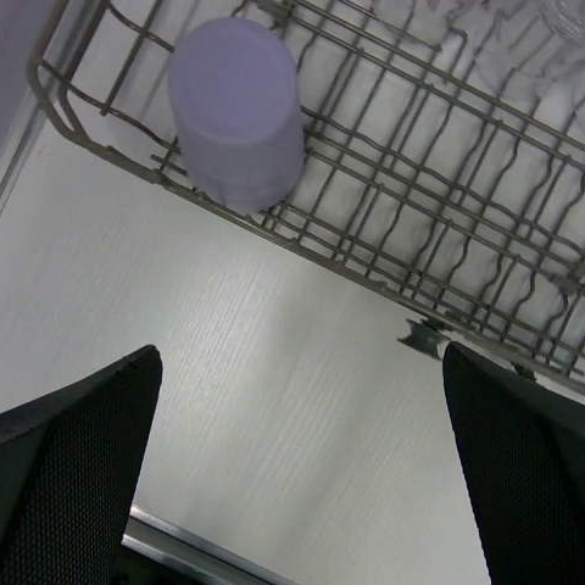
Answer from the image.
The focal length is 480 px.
Relative to the rack @ [464, 204], the lilac cup in camera depth is closer.
To align with the gripper, the rack @ [464, 204] must be shifted in the image frame to the left.
Moving the rack @ [464, 204] over to the lilac cup requires a horizontal shift in the frame to the left.
For the lilac cup versus the rack @ [464, 204] in the camera frame, the vertical direction is up.
